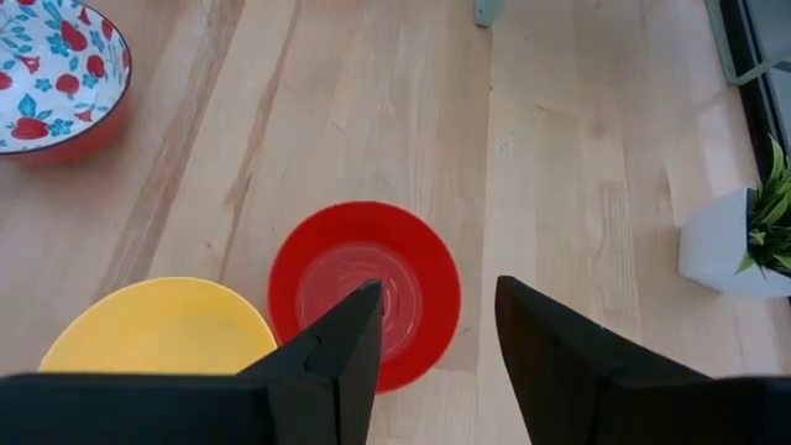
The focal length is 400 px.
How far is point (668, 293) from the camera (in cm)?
33.9
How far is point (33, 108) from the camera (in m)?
0.275
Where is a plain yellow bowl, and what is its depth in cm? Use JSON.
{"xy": [171, 325], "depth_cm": 24.7}
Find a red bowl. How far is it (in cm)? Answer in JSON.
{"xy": [361, 241], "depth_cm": 29.0}
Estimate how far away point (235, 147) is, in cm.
30.5
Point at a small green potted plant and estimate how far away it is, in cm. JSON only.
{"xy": [734, 249], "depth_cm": 29.4}
